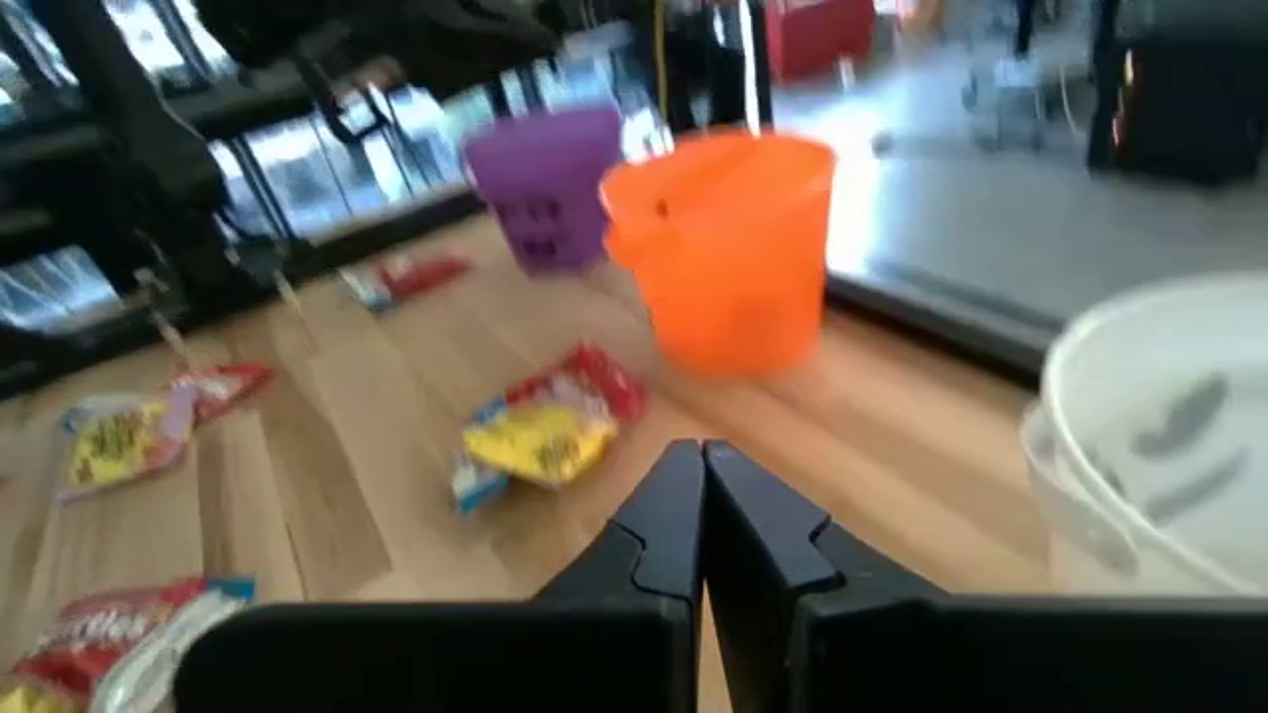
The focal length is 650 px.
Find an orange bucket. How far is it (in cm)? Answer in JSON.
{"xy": [741, 238], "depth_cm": 33.8}
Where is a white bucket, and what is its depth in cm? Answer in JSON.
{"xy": [1173, 335], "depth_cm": 21.7}
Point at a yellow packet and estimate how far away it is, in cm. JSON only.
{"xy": [543, 438], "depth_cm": 35.5}
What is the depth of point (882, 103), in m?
3.619
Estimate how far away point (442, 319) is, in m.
0.550
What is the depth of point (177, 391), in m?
0.489
